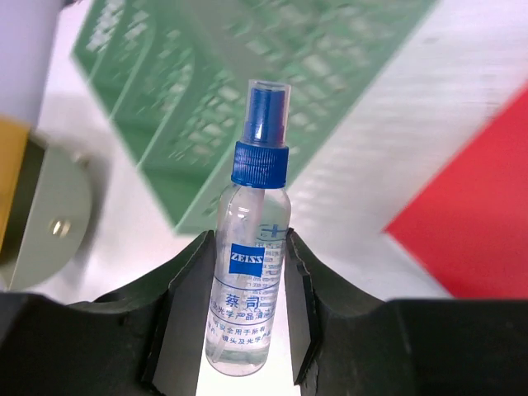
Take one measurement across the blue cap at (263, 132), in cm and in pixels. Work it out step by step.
Real size ≈ 4.1 cm
Opposite edges: (257, 187), (269, 82)
Size in the image = √((269 - 257)² + (187 - 82)²) = 106 px
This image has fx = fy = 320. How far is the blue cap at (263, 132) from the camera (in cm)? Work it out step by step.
Distance from the camera = focal length · real size / size in the image = 320 · 4.1 / 106 = 12.4 cm
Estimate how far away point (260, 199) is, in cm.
12.8
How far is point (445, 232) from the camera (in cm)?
20.2
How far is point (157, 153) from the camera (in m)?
0.28
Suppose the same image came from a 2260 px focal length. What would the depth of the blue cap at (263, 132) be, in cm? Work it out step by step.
Distance from the camera = focal length · real size / size in the image = 2260 · 4.1 / 106 = 87.4 cm
